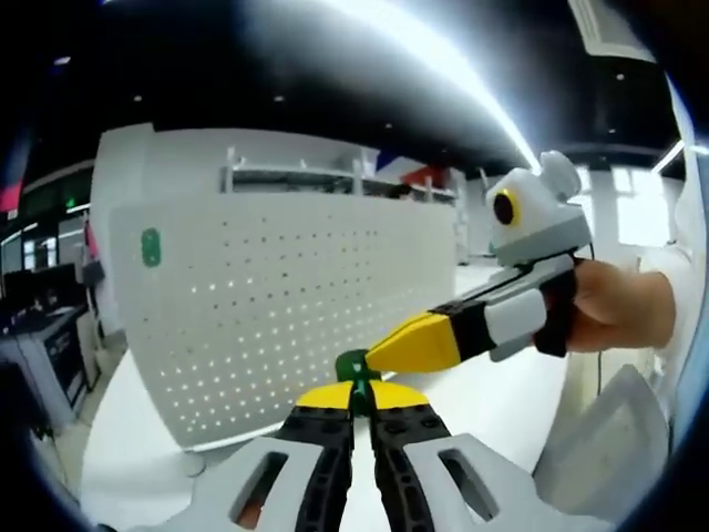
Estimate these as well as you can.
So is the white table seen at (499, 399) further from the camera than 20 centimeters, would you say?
Yes.
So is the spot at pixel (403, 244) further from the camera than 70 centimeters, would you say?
No.
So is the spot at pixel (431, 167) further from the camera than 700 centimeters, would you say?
No.
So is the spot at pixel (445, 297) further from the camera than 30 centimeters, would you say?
Yes.
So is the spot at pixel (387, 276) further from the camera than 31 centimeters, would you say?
Yes.
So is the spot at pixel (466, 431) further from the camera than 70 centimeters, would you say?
No.
